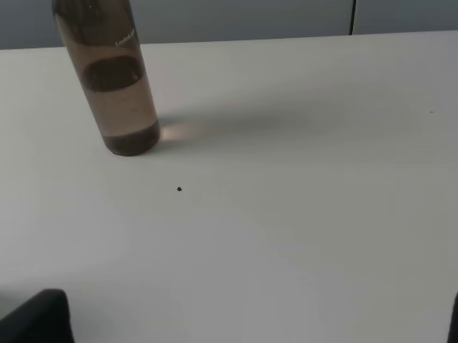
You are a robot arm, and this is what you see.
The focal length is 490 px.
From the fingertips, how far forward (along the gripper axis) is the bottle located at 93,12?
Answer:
The bottle located at 93,12 lies ahead of the gripper tips, along the gripper axis, by 13.4 in.
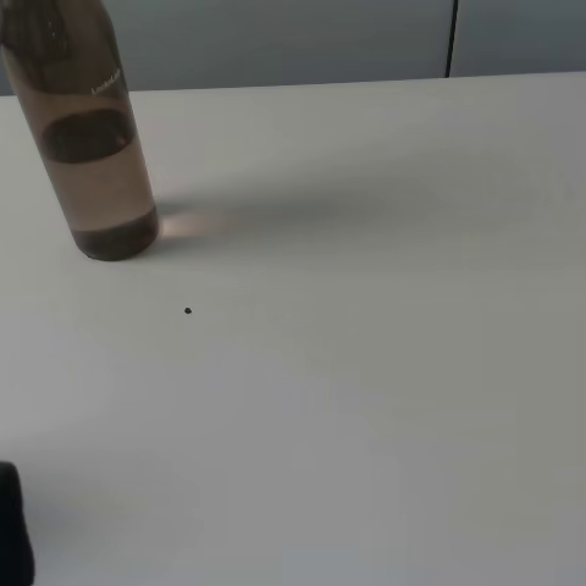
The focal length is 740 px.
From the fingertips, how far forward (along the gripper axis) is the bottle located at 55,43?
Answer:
The bottle located at 55,43 lies ahead of the gripper tips, along the gripper axis, by 13.4 in.
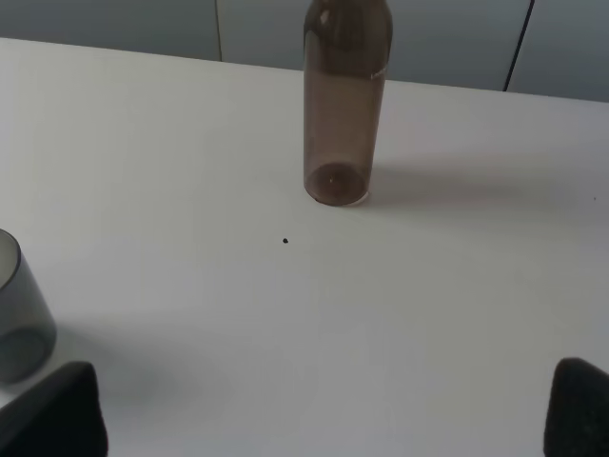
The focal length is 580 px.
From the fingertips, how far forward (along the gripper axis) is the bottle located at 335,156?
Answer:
The bottle located at 335,156 lies ahead of the gripper tips, along the gripper axis, by 15.6 in.
